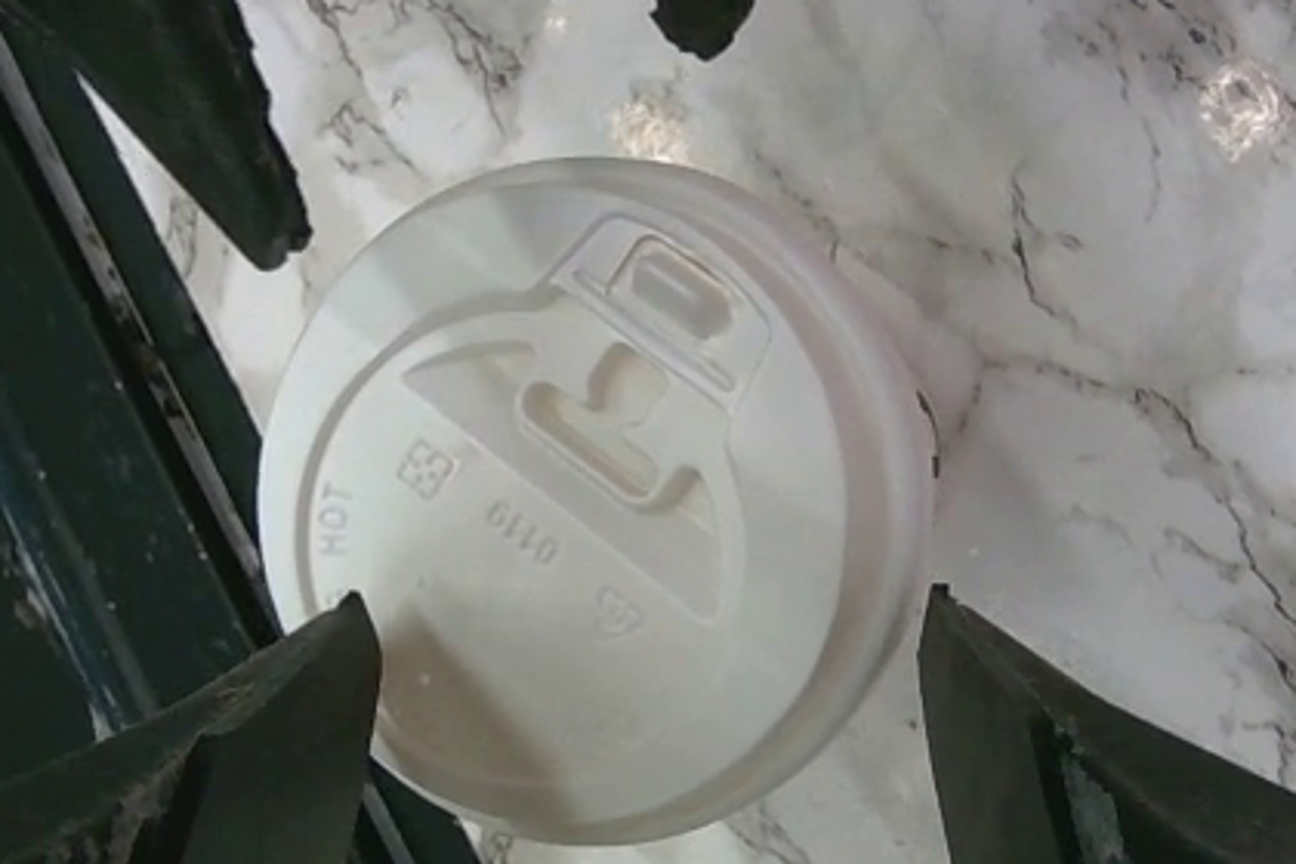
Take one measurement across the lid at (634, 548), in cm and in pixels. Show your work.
Real size ≈ 8.3 cm
Opposite edges: (414, 211), (785, 779)
Size in the image = √((785 − 414)² + (779 − 211)²) = 678 px
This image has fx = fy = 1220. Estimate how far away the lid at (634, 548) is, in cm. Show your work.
Depth = focal length × real size ÷ size in the image = 1220 × 8.3 ÷ 678 = 14.9 cm
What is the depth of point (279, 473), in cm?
15.7
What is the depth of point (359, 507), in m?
0.15
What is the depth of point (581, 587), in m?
0.14
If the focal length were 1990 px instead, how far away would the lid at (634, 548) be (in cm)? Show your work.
Depth = focal length × real size ÷ size in the image = 1990 × 8.3 ÷ 678 = 24.4 cm
